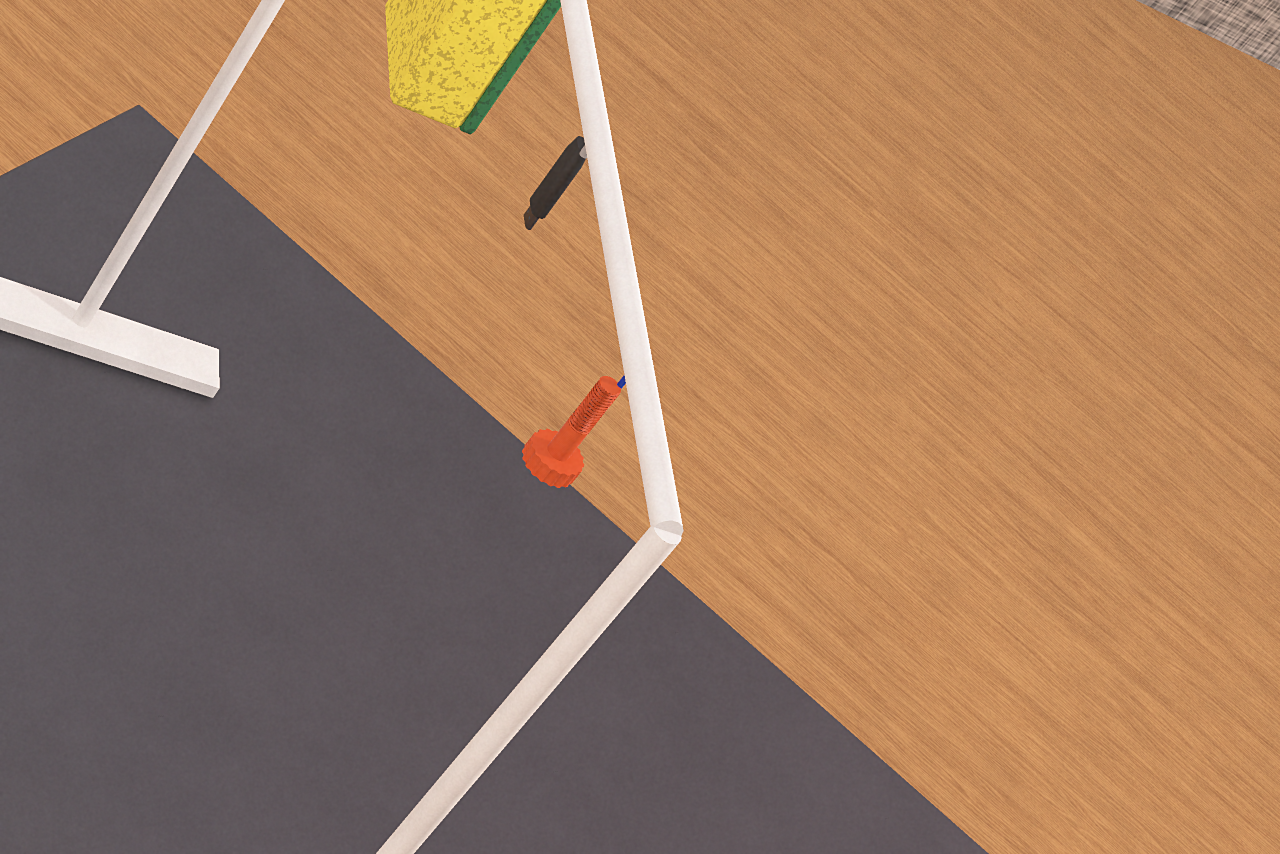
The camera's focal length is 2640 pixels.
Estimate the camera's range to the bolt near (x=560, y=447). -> approximately 0.8 m
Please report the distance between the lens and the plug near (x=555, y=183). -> approximately 0.9 m
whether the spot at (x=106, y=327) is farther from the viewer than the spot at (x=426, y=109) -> yep
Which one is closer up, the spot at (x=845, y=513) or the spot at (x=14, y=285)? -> the spot at (x=14, y=285)
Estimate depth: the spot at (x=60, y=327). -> approximately 1.4 m
